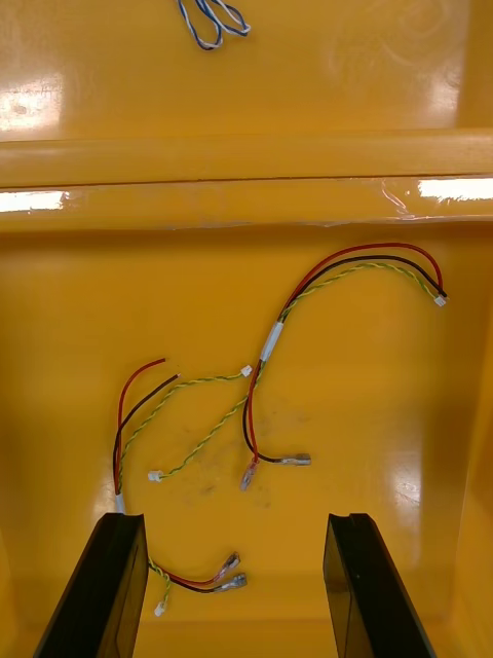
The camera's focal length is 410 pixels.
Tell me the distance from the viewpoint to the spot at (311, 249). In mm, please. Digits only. 214
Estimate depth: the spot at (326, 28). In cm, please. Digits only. 18.6
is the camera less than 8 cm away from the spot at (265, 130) nope
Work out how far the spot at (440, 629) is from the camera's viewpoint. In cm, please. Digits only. 27.8
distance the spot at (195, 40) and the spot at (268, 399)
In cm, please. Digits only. 18.6
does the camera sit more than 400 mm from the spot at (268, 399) nope
